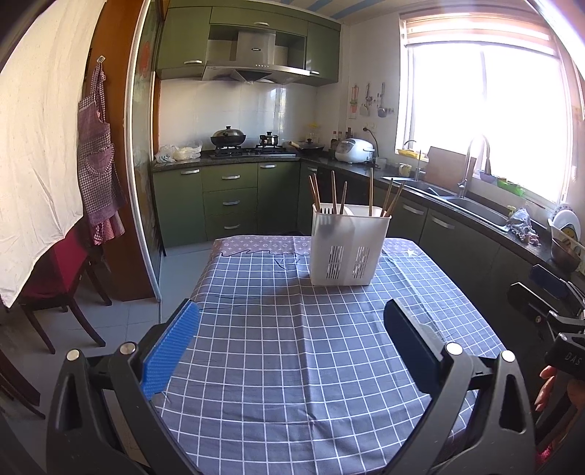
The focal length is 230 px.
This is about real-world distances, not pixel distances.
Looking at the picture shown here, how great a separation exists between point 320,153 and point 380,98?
843 mm

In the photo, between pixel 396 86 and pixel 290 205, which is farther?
pixel 290 205

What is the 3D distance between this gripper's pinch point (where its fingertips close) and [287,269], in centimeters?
38.1

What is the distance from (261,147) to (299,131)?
621 millimetres

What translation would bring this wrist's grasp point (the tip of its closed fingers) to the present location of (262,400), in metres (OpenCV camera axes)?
(-0.036, 0.171, 0.102)

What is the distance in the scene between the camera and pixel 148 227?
1.328 m

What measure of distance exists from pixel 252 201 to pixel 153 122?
3.947ft

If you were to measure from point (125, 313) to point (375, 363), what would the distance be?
1.540m

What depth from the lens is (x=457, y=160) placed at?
1.142m

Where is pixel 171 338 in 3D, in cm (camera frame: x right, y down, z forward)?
(-5.3, 4.4, 8.3)

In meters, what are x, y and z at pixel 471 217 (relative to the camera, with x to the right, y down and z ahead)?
(0.773, -0.095, 0.728)

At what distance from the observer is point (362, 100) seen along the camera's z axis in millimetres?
1785

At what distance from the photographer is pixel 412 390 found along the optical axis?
0.235 meters

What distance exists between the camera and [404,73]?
52.43 inches

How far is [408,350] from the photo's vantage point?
8.0 centimetres

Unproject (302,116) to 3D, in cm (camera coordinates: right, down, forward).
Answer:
(13.2, -141.1, 231.5)

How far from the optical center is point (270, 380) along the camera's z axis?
0.262 meters

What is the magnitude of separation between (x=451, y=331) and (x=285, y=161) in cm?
183.5

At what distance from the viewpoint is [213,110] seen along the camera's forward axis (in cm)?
189.1

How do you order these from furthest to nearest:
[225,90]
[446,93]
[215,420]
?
[225,90]
[446,93]
[215,420]

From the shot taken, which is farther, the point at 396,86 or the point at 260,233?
the point at 260,233

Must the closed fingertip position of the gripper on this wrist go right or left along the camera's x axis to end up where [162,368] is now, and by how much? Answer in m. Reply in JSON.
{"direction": "left", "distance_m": 0.053}

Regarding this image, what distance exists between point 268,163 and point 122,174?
1.215 meters

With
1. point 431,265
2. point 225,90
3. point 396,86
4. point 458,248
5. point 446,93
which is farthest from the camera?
point 225,90

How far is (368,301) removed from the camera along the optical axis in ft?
1.371

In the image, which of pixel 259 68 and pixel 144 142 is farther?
pixel 259 68

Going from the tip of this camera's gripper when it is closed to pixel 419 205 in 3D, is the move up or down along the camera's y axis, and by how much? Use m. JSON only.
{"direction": "up", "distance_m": 0.200}
